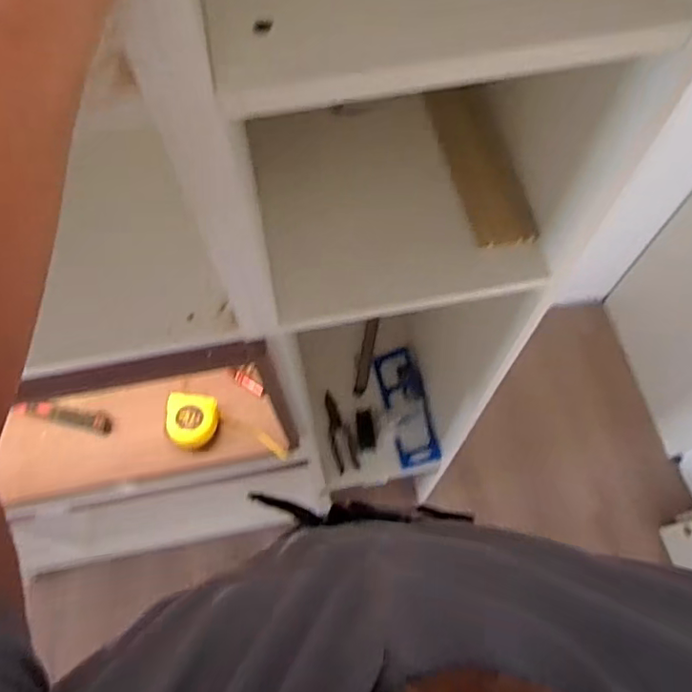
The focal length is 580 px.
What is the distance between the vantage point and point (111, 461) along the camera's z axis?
1002mm

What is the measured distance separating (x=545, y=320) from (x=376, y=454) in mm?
1020

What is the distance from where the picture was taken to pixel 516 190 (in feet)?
2.031

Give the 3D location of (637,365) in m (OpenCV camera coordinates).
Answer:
(0.990, 0.066, 1.957)

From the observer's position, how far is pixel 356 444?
1.371 m

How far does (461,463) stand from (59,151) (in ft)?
6.326

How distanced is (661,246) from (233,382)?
4.925 feet

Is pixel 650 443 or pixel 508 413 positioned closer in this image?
pixel 650 443

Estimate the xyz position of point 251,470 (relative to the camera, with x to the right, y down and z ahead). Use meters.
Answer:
(-0.184, 0.242, 1.119)

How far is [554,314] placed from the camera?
2.040m

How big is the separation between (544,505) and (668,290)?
801mm

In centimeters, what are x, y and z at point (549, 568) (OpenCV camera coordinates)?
(10.8, 11.8, 30.5)

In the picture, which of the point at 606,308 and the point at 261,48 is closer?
the point at 261,48

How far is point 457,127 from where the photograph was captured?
658mm

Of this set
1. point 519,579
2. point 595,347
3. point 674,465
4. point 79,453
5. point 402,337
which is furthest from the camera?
point 595,347

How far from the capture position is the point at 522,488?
6.488ft

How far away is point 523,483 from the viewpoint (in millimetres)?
1984

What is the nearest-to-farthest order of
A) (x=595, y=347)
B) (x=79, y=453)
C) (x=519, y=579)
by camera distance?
1. (x=519, y=579)
2. (x=79, y=453)
3. (x=595, y=347)

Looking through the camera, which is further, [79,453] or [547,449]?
[547,449]

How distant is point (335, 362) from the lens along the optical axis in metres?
1.418

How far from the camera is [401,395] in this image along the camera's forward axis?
1396 millimetres

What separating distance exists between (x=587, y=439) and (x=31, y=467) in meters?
1.656

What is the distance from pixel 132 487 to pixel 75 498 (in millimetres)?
94
